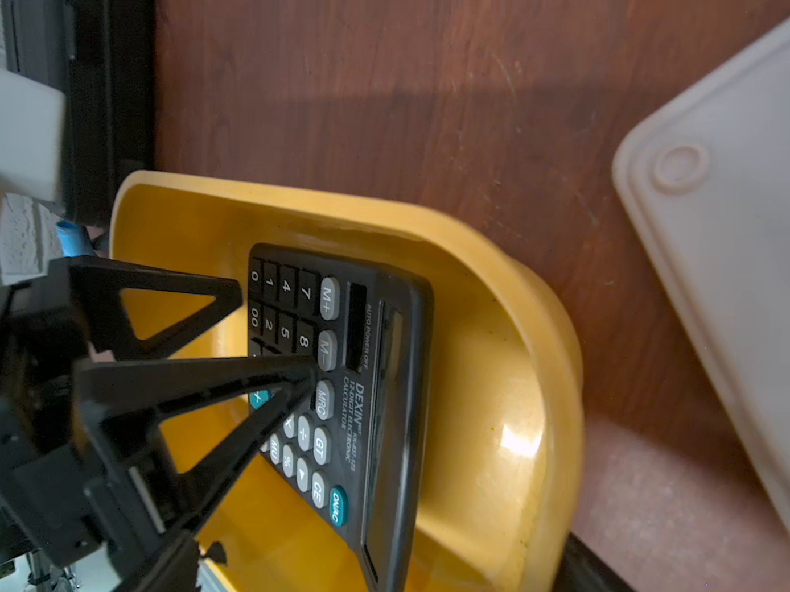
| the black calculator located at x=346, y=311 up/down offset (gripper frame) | 31 millimetres up |
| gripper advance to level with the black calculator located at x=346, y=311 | 69 millimetres |
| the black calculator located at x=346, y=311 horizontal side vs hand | left |
